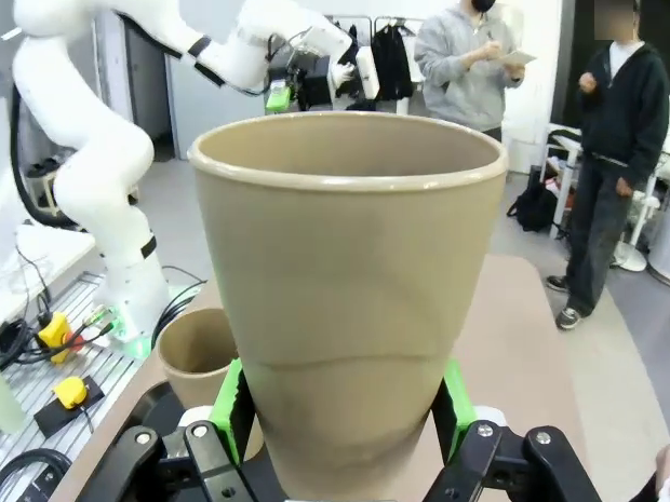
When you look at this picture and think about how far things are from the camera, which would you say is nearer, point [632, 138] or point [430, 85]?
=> Point [632, 138].
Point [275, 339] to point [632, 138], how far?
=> Around 172.4 cm.
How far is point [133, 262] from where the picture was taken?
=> Around 65.8 cm.
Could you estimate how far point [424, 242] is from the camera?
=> Around 7.1 cm.
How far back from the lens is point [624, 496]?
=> Around 95.9 cm.
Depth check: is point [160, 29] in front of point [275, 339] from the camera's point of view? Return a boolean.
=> False
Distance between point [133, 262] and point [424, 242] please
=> Around 70.3 cm.
